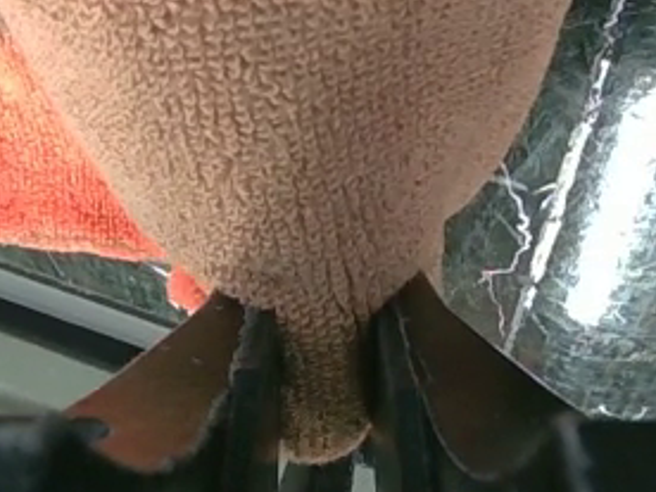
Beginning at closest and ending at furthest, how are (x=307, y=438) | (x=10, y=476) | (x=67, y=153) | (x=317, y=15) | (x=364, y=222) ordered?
(x=10, y=476)
(x=317, y=15)
(x=364, y=222)
(x=307, y=438)
(x=67, y=153)

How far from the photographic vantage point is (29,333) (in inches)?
11.99

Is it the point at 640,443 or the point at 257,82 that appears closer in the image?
the point at 640,443

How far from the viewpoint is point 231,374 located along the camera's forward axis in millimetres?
92

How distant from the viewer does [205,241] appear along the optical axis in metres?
0.11

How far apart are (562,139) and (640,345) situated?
58 mm

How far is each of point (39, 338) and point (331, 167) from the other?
0.23 m

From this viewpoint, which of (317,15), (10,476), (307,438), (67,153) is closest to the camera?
(10,476)

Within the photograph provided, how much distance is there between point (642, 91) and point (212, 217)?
7.4 cm

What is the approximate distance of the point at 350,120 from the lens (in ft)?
0.32

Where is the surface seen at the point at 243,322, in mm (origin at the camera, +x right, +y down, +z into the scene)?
(-10, 8, 107)

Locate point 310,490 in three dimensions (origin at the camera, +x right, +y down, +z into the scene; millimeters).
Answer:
(-3, 40, 159)

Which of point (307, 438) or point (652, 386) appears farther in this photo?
point (652, 386)

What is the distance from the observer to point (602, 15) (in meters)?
0.14

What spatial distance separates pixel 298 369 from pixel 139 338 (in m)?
0.17

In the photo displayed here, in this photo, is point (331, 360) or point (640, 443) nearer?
point (640, 443)

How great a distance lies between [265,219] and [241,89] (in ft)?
0.06

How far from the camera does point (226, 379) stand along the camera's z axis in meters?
0.09

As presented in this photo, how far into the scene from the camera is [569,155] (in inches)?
6.25

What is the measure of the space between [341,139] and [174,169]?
0.02 meters

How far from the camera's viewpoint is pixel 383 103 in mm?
97

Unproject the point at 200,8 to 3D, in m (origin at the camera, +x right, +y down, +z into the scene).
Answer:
(-0.012, -0.022, 0.086)

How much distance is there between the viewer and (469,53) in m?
0.10
